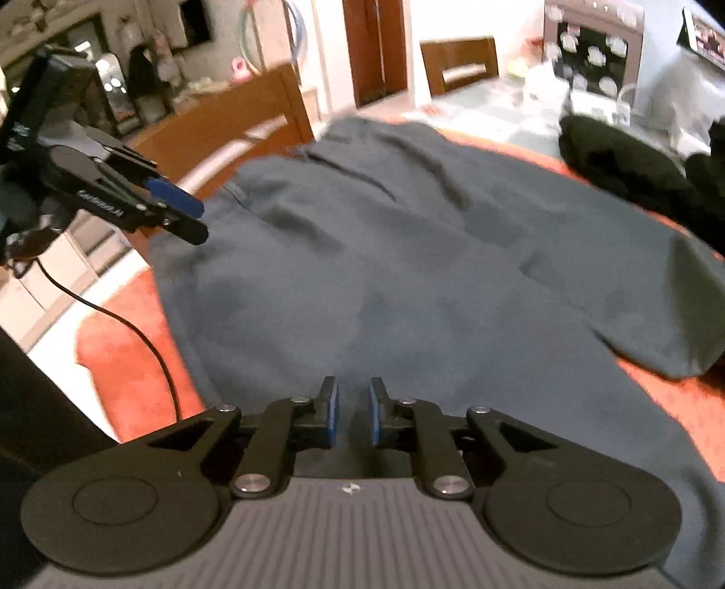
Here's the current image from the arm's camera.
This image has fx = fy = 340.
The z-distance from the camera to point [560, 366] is 185 millimetres.
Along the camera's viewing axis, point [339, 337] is 209 millimetres out.
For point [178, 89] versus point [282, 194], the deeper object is point [178, 89].
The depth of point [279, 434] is 76 millimetres.
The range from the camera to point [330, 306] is 225 millimetres.
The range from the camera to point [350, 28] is 2307 millimetres.
